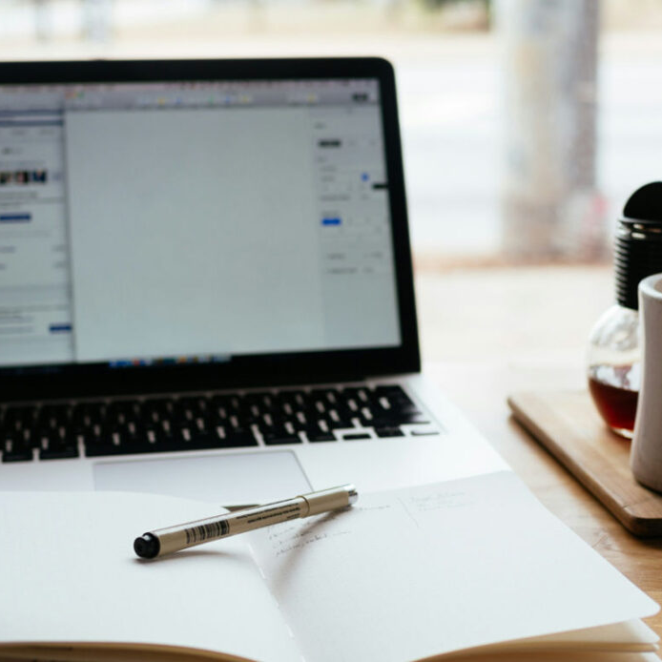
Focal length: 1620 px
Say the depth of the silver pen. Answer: approximately 754 millimetres
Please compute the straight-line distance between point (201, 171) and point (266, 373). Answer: approximately 131 millimetres
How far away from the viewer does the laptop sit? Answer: approximately 987 millimetres
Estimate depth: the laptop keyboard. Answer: approximately 927 millimetres
